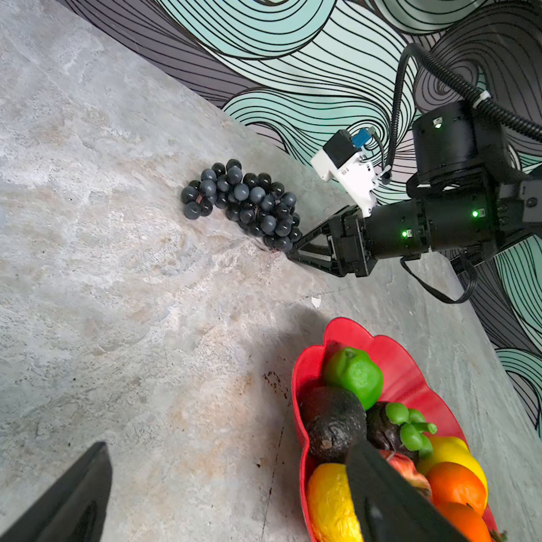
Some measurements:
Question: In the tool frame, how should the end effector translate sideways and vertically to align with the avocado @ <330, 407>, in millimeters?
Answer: It's 81 millimeters to the right and 102 millimeters down in the gripper's frame.

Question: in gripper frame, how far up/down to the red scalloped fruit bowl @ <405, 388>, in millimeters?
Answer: You'd move 175 millimeters down.

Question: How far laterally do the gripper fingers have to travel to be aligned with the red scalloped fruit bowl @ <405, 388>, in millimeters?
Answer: Estimate: 207 millimeters to the right.

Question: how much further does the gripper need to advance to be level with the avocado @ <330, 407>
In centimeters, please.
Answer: About 10.7 centimeters along the axis.

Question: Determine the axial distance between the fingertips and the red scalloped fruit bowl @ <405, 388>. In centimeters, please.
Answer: Around 19.6 centimeters forward.

